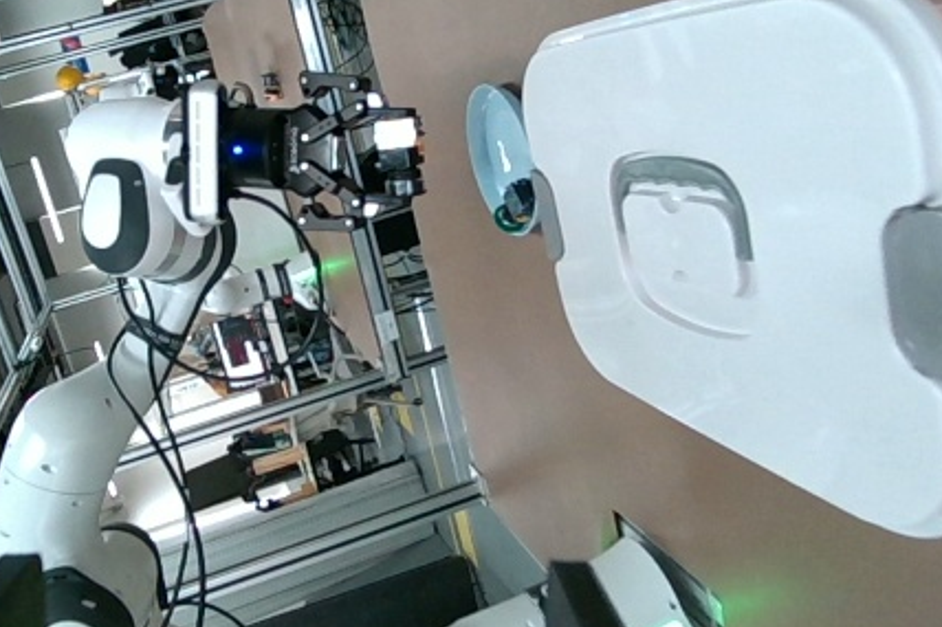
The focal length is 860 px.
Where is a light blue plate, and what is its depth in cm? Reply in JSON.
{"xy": [498, 146], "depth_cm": 104.0}
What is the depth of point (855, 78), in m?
0.302
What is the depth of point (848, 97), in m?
0.308
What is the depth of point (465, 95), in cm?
111.8
